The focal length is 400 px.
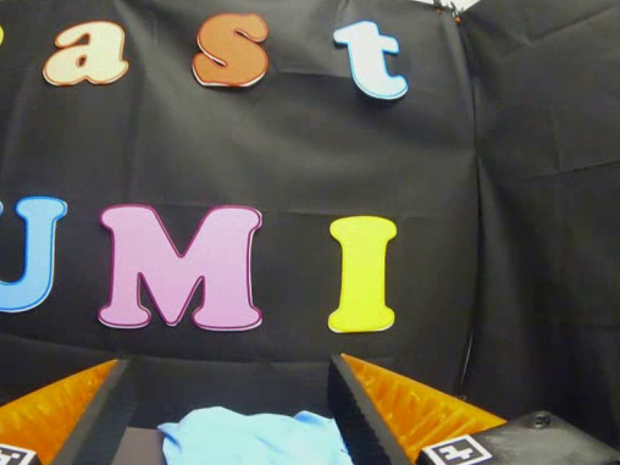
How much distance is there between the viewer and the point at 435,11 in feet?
3.609

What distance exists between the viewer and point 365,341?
0.882m

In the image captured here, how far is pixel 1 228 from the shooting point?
2.325 ft

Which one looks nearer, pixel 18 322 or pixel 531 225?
pixel 18 322

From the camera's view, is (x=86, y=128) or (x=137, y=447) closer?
(x=137, y=447)

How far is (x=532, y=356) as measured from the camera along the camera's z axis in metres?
0.782

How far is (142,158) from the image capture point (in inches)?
32.26

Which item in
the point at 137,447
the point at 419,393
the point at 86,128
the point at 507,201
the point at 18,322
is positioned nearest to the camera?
the point at 419,393

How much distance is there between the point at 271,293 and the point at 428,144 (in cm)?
59.1

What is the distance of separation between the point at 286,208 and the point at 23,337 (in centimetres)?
68.6

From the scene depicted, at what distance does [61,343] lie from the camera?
71.2cm

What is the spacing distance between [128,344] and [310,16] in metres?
1.076

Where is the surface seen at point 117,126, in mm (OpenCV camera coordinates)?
(-438, -279, 813)

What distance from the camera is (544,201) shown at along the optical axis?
0.830 meters

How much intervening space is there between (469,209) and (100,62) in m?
1.050

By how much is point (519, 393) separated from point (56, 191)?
1201mm

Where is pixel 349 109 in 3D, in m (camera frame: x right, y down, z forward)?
(0.108, -0.349, 0.958)

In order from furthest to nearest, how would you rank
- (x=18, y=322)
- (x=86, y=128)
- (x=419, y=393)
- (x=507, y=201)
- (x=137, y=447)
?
1. (x=507, y=201)
2. (x=86, y=128)
3. (x=18, y=322)
4. (x=137, y=447)
5. (x=419, y=393)

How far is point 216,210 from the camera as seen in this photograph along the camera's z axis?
33.24 inches

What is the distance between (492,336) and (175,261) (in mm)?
788

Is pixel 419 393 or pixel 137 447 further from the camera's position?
pixel 137 447

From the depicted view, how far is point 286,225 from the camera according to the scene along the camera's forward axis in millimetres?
878

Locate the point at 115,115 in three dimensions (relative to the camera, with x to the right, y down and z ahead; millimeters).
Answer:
(-448, -312, 815)
